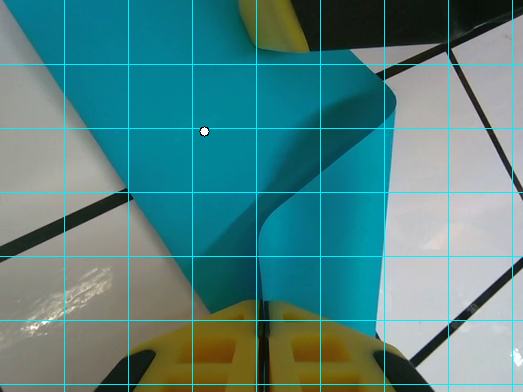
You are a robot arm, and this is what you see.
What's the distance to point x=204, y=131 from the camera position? The range from the camera to point x=204, y=131 is 10.3 cm.
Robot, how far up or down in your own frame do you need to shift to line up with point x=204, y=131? To line the gripper up with point x=204, y=131 in its own frame, it must move 4.5 cm up.
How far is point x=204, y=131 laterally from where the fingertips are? Seen from the wrist camera, point x=204, y=131 is offset from the fingertips by 1.9 cm left.
